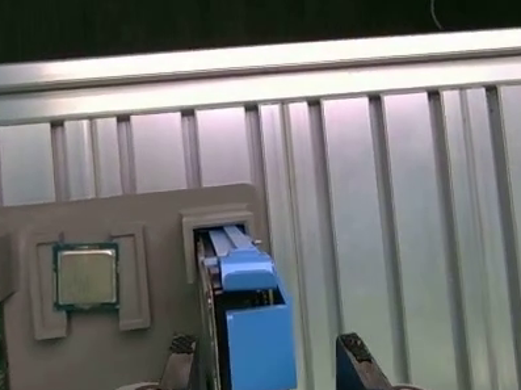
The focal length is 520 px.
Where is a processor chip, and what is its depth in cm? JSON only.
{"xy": [84, 267], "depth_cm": 28.9}
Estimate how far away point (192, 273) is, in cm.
27.2
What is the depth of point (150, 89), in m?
0.319
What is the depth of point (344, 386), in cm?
12.9
